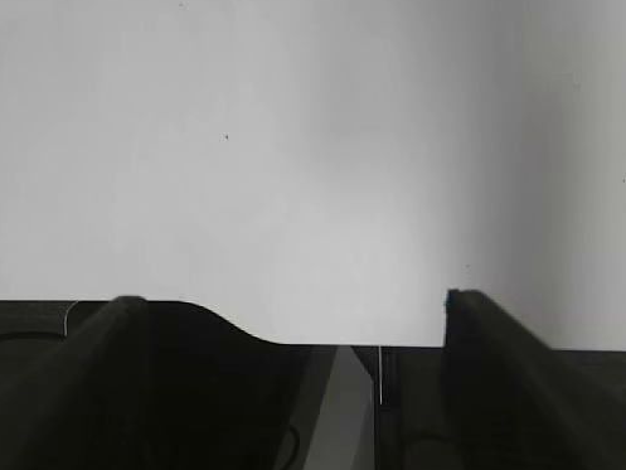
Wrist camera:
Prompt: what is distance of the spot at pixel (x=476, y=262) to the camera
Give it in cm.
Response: 32.3cm

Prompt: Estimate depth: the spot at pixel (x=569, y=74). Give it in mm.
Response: 298mm

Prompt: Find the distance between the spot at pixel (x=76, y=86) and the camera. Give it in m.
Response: 0.337m

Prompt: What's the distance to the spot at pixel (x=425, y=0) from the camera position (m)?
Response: 0.301m

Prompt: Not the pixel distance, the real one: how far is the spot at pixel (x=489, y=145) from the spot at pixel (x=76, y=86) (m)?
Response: 0.224m

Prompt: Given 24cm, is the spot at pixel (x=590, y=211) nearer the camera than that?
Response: No

